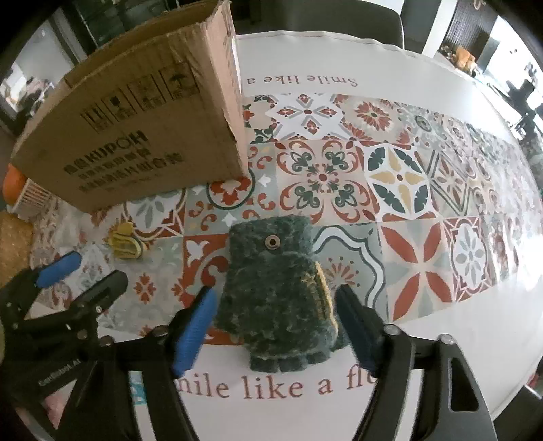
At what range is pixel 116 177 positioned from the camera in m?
0.149

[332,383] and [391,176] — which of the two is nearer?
[332,383]

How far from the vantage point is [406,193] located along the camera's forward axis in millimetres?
192

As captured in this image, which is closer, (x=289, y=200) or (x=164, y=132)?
(x=164, y=132)

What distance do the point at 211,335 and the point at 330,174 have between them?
190mm

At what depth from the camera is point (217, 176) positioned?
0.187 metres

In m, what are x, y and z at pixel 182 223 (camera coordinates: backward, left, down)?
(-0.192, 0.090, -0.010)

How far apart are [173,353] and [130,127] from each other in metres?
0.135

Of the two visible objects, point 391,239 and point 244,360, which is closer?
point 244,360

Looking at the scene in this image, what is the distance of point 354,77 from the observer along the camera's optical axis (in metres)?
0.251

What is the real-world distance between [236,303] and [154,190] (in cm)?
14.3

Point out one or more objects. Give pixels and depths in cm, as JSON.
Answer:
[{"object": "dark green fuzzy glove", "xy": [277, 292], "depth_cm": 13.4}, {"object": "tablecloth", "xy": [407, 163], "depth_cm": 20.3}]

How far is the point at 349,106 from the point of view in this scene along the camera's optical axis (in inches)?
9.02

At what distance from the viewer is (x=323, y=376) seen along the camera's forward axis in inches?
5.86

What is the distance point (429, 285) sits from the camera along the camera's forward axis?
16.5 centimetres

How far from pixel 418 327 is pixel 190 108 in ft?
0.853

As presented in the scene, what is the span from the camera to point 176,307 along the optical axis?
6.70 inches

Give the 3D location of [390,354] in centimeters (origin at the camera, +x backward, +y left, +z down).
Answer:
(-5.4, -3.9, 4.1)
